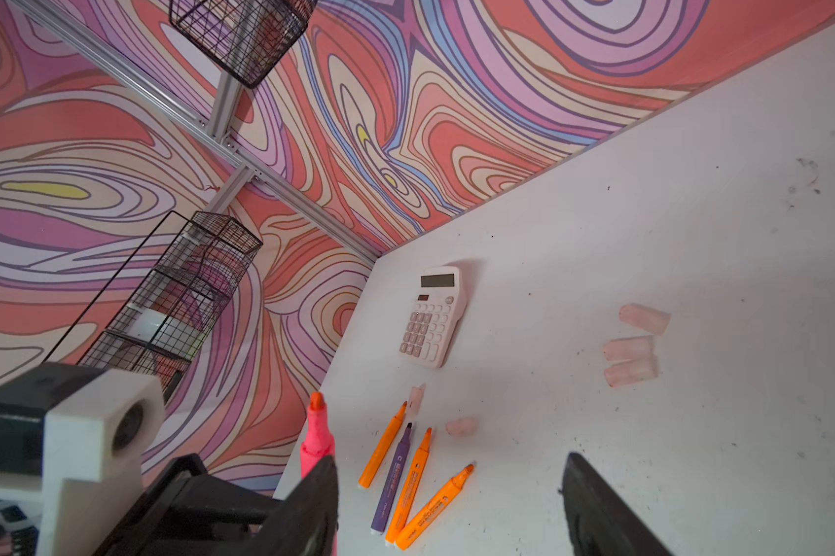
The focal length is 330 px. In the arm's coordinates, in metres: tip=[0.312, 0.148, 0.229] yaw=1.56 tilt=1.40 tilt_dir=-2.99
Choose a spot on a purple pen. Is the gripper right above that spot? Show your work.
Purple pen: pixel (395, 480)
Spot straight below the gripper: below the image
Offset right in the image ≈ -0.282 m
Offset up in the image ≈ 0.129 m
Image right, in the arm's axes = (cos(yaw), sin(yaw)) = (cos(1.56), sin(1.56)) = (0.011, 1.000)
Image up, in the arm's axes = (-sin(yaw), cos(yaw)) = (-1.000, 0.011)
Move = offset right * image right + offset up * image up = -0.282 * (0.011, 1.000) + 0.129 * (-1.000, 0.011) = (-0.132, -0.281) m
New position = tip + move = (0.312, 0.148) + (-0.132, -0.281) = (0.180, -0.133) m
Distance to move = sqrt((-0.132)^2 + (-0.281)^2) = 0.310 m
Lined up (within 0.02 m)? 0.310 >= 0.02, so no
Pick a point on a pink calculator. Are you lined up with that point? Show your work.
Pink calculator: pixel (433, 316)
Spot straight below the gripper: below the image
Offset right in the image ≈ -0.200 m
Offset up in the image ≈ 0.327 m
Image right, in the arm's axes = (cos(yaw), sin(yaw)) = (cos(1.56), sin(1.56)) = (0.011, 1.000)
Image up, in the arm's axes = (-sin(yaw), cos(yaw)) = (-1.000, 0.011)
Move = offset right * image right + offset up * image up = -0.200 * (0.011, 1.000) + 0.327 * (-1.000, 0.011) = (-0.329, -0.196) m
New position = tip + move = (0.312, 0.148) + (-0.329, -0.196) = (-0.017, -0.048) m
Distance to move = sqrt((-0.329)^2 + (-0.196)^2) = 0.383 m
Lined up (within 0.02 m)? 0.383 >= 0.02, so no
